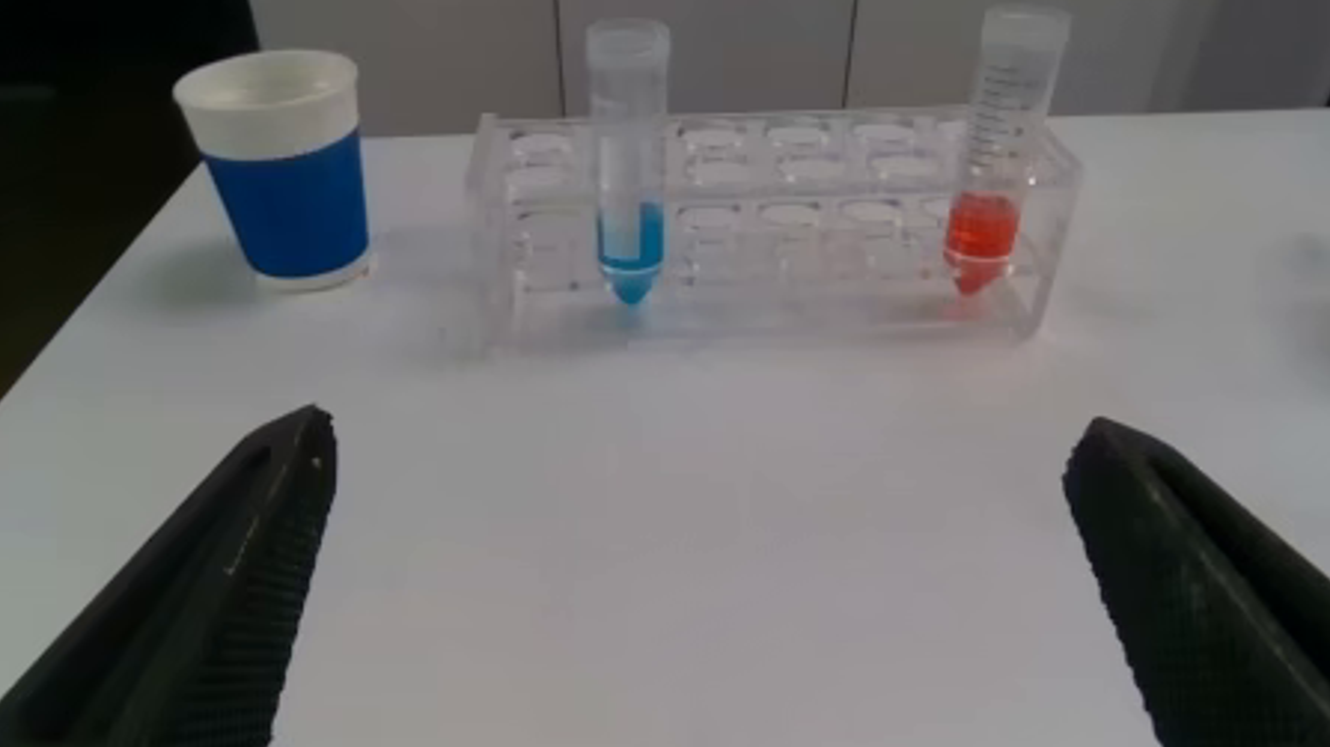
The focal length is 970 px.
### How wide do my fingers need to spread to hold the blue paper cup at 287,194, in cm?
6.2 cm

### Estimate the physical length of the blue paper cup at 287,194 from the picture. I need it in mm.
Roughly 108 mm.

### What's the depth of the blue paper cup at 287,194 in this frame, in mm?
Approximately 422 mm.

